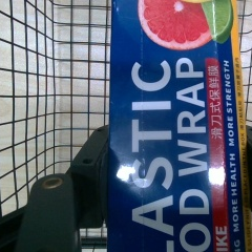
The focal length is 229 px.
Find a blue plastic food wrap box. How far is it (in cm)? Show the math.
Position in the image: (173, 130)
Endpoints: (109, 126), (245, 126)
Span in the image = 245 - 109 = 136 px
Physical span ≈ 4.3 cm
Distance = focal length * physical span / span in the image = 229 * 4.3 / 136 = 7.2 cm
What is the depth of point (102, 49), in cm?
16.9
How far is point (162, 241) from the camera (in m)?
0.066
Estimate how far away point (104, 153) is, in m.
0.074
